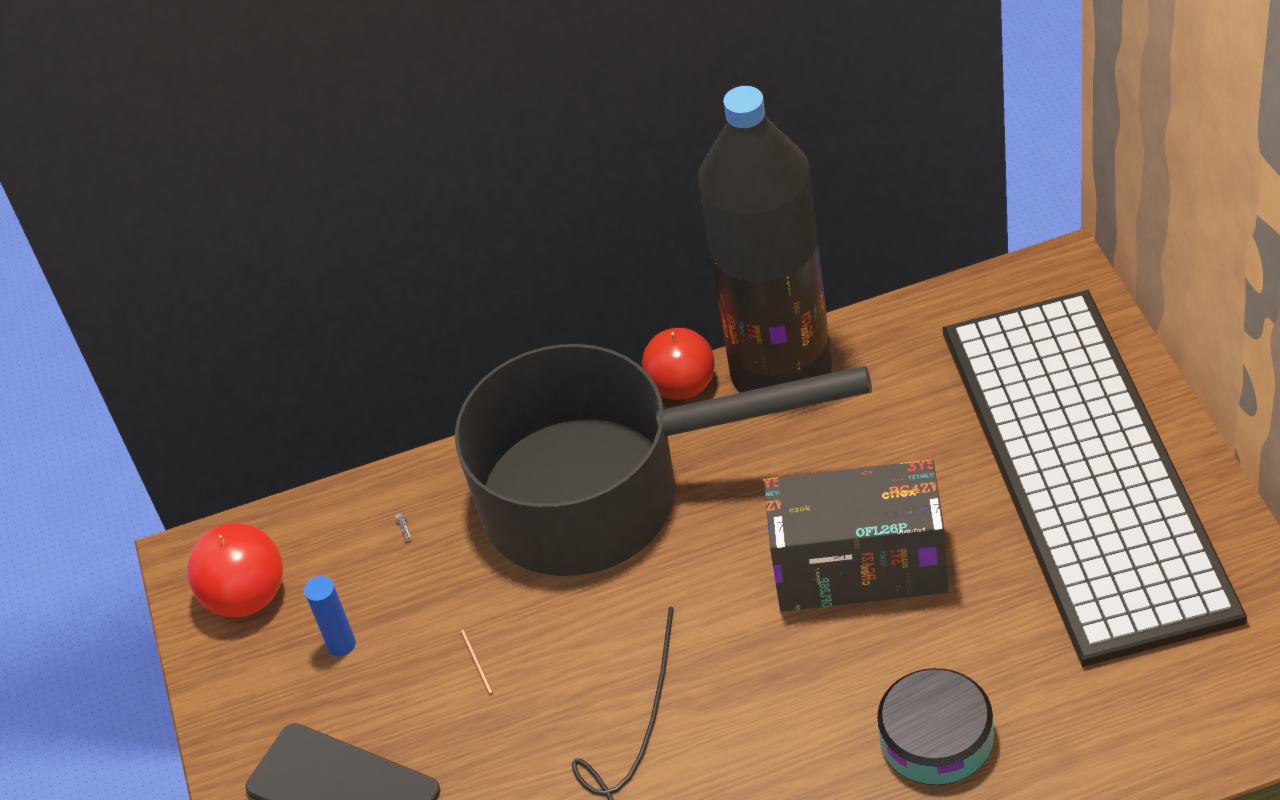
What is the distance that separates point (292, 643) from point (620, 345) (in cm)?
57.9

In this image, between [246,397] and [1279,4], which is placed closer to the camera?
[1279,4]

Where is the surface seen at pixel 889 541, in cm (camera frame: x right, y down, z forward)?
(19.0, 10.8, 180.8)

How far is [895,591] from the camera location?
6.091ft

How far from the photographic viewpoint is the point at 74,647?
2821mm

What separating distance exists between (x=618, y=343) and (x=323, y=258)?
0.342 meters

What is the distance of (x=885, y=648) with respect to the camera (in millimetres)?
1836

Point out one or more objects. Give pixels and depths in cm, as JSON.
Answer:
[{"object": "pot", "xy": [589, 445], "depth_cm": 200.5}, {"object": "cylinder", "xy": [330, 615], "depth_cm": 186.2}]

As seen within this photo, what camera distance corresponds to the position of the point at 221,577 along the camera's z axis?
6.208 ft

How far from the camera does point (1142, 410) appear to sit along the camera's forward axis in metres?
1.935

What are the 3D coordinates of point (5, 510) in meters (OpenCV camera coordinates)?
(-0.797, 0.139, 2.977)

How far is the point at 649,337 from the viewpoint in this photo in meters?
2.373

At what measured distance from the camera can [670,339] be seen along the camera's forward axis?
1999 millimetres

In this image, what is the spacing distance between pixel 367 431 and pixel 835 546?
0.686 meters

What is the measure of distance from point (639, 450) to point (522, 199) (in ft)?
1.045

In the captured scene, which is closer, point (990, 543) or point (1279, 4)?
point (1279, 4)

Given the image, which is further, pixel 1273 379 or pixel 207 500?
pixel 207 500

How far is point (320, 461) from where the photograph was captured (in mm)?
2357
